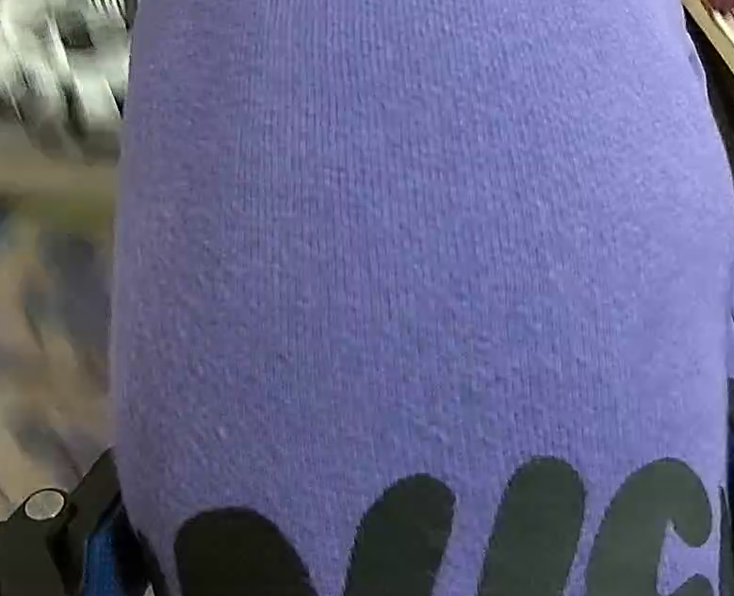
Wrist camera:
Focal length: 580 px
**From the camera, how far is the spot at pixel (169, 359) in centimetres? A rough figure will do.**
Around 7 cm

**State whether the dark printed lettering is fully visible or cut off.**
The lettering is cut off by the bottom edge of the picture.

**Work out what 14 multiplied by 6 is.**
14 multiplied by 6 is 84.

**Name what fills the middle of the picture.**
Purple knit fabric with dark lettering

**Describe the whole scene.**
A close-up of purple, finely ribbed fabric fills most of the view, with large dark rounded lettering cut off at the bottom. A black and blue piece of hardware with a round silver fastener shows at the lower left. The background on the left is blurry, with pale, brownish and bluish patches.

